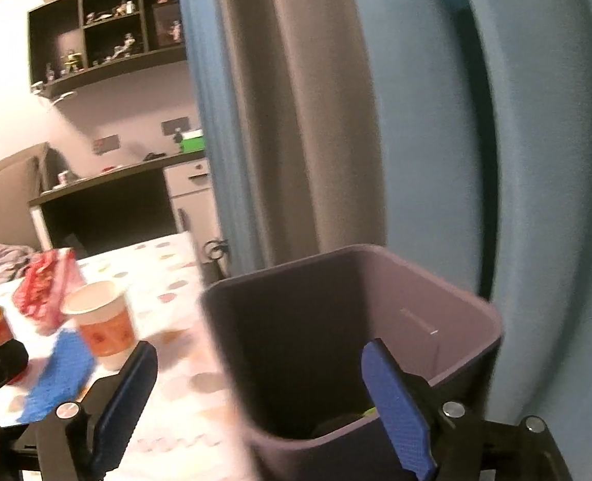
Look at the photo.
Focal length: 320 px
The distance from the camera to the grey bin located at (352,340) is 422 mm.
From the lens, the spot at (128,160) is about 1731 mm away.
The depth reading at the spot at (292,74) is 381 mm.
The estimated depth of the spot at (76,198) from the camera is 1390 mm.
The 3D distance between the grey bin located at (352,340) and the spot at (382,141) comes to 264 mm.
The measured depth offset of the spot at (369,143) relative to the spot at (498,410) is 170 mm.
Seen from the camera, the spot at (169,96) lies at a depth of 1717 mm.
